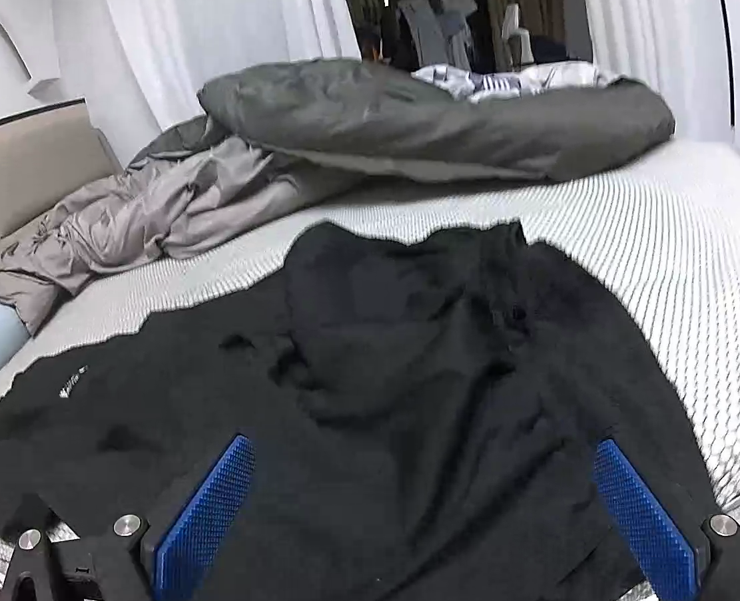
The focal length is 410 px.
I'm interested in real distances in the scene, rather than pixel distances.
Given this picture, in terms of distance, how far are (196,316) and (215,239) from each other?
0.359m

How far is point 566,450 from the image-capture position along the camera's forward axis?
0.556ft

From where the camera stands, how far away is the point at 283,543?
0.169 m

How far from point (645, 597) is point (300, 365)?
0.271 meters

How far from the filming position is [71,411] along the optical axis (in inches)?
15.37

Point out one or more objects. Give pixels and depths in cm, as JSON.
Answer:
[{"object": "white honeycomb-textured bed", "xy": [739, 278], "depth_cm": 26.1}, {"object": "crumpled black fabric pants", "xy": [379, 398], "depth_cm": 22.7}]

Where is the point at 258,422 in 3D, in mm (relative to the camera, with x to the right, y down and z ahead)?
(-69, 73, 236)

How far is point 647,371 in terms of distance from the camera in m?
0.189

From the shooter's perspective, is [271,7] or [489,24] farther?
[489,24]

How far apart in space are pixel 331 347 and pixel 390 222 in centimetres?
41.2

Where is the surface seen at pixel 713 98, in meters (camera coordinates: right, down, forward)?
(1.722, -1.097, 1.371)

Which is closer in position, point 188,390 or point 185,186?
point 188,390

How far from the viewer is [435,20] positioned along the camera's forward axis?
3.269 m

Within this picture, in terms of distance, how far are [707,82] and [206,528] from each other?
2.495 m

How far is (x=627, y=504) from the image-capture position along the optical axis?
78 mm

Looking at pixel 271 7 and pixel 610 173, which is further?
pixel 271 7

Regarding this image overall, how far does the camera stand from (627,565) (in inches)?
4.96

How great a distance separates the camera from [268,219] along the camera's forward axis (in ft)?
2.828
